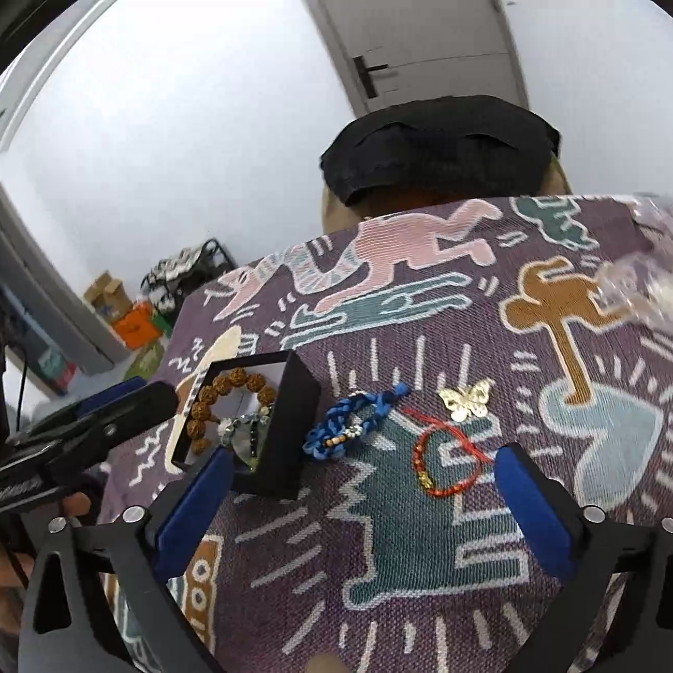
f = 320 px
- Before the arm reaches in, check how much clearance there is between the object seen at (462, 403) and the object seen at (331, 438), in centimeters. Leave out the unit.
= 3
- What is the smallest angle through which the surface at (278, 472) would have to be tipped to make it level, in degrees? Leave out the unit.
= 90
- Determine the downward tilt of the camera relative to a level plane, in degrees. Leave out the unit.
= 40
